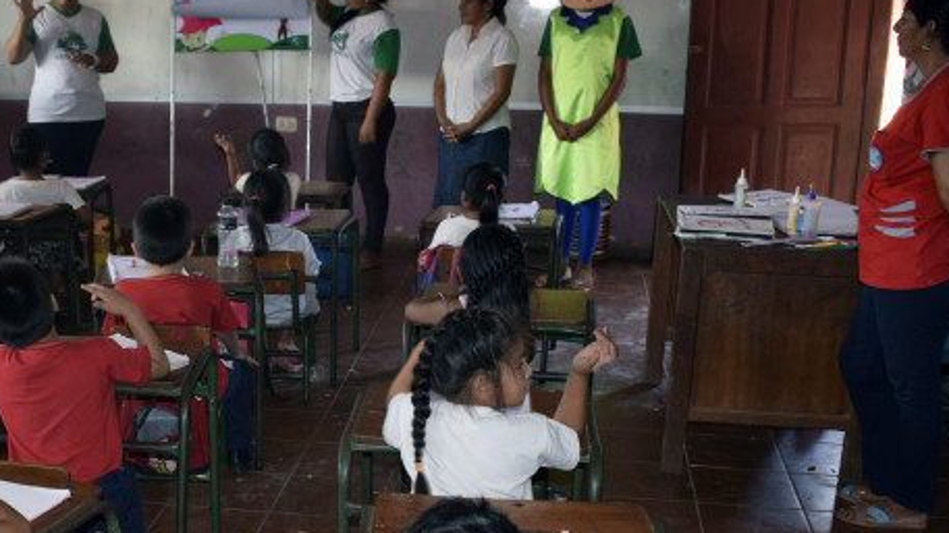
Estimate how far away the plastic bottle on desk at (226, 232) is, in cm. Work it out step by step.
Opposite edges: (227, 203), (227, 268)
Physical span ~ 24.3 cm
Span in the image = 268 - 203 = 65 px
Focal length ~ 1260 px
Depth = focal length * physical span / span in the image = 1260 * 24.3 / 65 = 471.0 cm
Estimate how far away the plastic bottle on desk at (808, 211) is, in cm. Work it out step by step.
Opposite edges: (812, 184), (806, 239)
Physical span ~ 18.4 cm
Span in the image = sqrt((812 - 806)**2 + (239 - 184)**2) = 55 px
Depth = focal length * physical span / span in the image = 1260 * 18.4 / 55 = 421.5 cm
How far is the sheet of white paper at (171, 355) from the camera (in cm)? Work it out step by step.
Opposite edges: (108, 337), (189, 362)
Physical span ~ 22.8 cm
Span in the image = sqrt((189 - 108)**2 + (362 - 337)**2) = 85 px
Depth = focal length * physical span / span in the image = 1260 * 22.8 / 85 = 338.0 cm
